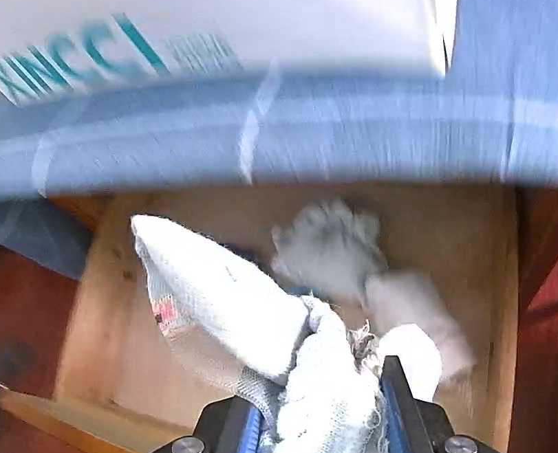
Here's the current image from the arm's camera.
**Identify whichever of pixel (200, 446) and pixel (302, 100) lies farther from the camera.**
pixel (302, 100)

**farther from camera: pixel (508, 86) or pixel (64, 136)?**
pixel (64, 136)

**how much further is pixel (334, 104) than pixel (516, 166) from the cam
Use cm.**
3.3cm

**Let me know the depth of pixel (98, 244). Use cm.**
38.2cm

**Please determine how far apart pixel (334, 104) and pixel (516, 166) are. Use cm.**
6.7cm

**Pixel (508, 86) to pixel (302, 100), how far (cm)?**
7.5cm

